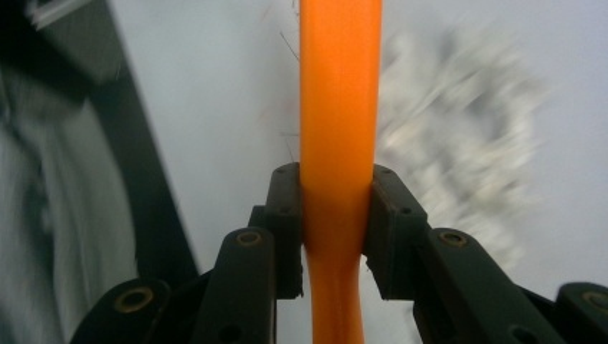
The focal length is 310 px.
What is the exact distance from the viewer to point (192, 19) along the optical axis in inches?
10.08

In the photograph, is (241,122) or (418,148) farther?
(241,122)

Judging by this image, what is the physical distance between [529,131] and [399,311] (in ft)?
0.488

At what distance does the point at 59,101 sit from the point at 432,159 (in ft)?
1.004

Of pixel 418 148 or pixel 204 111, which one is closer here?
pixel 418 148

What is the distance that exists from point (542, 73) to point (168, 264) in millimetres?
300

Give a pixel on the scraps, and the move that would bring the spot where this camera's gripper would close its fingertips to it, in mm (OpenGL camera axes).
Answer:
[459, 129], offset (99, 35, -102)

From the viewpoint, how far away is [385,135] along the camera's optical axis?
0.221m

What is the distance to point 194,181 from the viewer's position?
23.9cm

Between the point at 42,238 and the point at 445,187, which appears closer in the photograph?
the point at 445,187

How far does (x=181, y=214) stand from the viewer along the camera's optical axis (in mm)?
238

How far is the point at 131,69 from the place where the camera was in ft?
0.848

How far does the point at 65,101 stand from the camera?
26.4cm

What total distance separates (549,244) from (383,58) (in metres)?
0.166

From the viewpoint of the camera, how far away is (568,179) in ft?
0.655

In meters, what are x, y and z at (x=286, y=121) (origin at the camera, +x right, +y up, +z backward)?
(-0.013, 0.038, -0.234)

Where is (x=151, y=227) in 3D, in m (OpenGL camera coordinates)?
(-0.119, -0.043, -0.242)

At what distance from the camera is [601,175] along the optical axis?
197 mm
